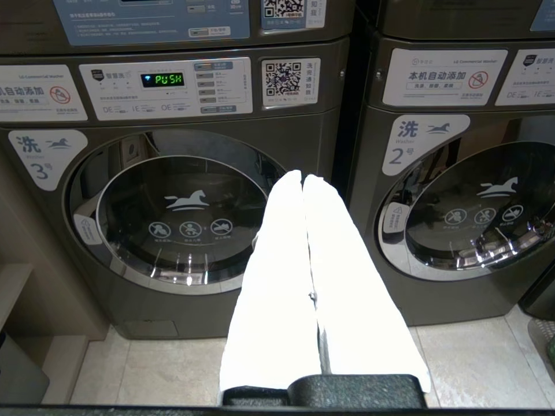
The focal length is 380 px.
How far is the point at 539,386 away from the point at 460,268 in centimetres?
52.1

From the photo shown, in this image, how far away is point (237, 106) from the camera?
700mm

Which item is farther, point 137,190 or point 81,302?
point 81,302

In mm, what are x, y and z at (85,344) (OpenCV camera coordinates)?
(-667, 473, 1290)

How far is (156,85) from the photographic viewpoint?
65.6cm

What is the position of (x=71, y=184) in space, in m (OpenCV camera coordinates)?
(-0.452, -0.052, 0.820)

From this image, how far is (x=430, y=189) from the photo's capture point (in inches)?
35.50

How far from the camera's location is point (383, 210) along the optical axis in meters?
0.937

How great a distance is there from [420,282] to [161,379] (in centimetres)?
89.3

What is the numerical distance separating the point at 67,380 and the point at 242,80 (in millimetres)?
1121

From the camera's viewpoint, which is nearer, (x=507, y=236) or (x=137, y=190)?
(x=137, y=190)

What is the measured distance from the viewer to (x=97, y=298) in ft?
3.785

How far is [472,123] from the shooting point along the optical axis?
0.767m

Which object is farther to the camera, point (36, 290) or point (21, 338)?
point (21, 338)

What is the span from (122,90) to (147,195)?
273 mm

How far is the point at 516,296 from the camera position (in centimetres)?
129.8

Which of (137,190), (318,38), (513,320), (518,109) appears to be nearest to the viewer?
(318,38)

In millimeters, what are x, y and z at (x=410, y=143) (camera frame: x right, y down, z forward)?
(278, -134, 797)

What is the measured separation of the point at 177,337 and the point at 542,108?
121.0cm

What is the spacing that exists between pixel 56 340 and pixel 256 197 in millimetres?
951

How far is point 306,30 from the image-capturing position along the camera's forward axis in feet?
2.049

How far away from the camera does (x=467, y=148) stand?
81.8 cm

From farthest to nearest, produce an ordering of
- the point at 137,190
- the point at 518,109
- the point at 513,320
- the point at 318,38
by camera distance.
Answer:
1. the point at 513,320
2. the point at 137,190
3. the point at 518,109
4. the point at 318,38
